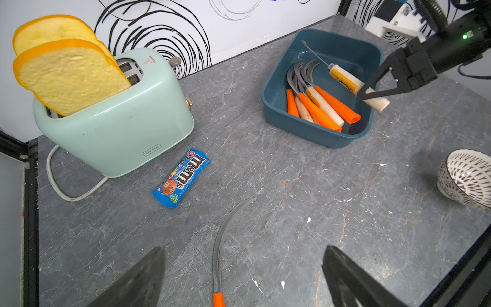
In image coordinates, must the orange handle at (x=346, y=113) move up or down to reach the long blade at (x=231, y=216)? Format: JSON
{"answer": "down"}
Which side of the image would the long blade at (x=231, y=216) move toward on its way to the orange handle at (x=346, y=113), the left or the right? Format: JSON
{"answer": "right"}
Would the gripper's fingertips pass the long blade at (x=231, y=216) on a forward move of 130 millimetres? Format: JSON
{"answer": false}
